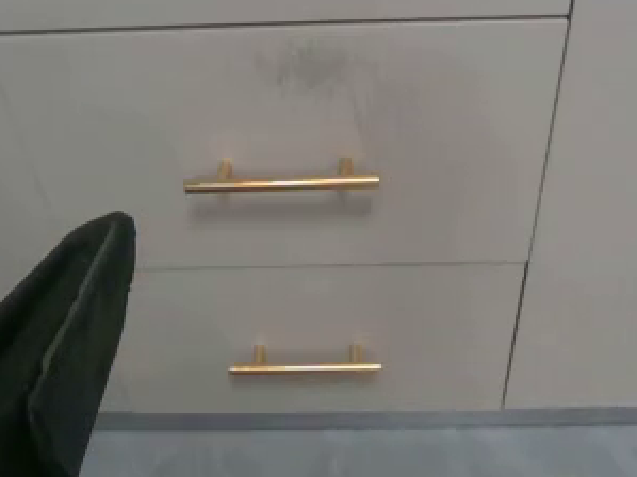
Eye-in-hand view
how far is point 512,201 from point 523,182 in real life
[A] 3.2in [B] 0.8in [C] 6.4in [D] 1.6in
B

Let me know the depth of point 512,201.
[A] 10.4in [B] 22.1in [C] 4.9in
B

Point 612,269 closer than 50in to the lens?
[A] Yes [B] No
A

Compare point 371,214 with point 11,5: which one is closer to the camera?
[A] point 371,214 [B] point 11,5
B

I want to know how far point 288,190 is from the camera.
[A] 14.7in [B] 21.3in [C] 7.0in [D] 10.2in
B

how far away is point 523,182 from the camera in this shot
[A] 32.0in [B] 21.6in
B

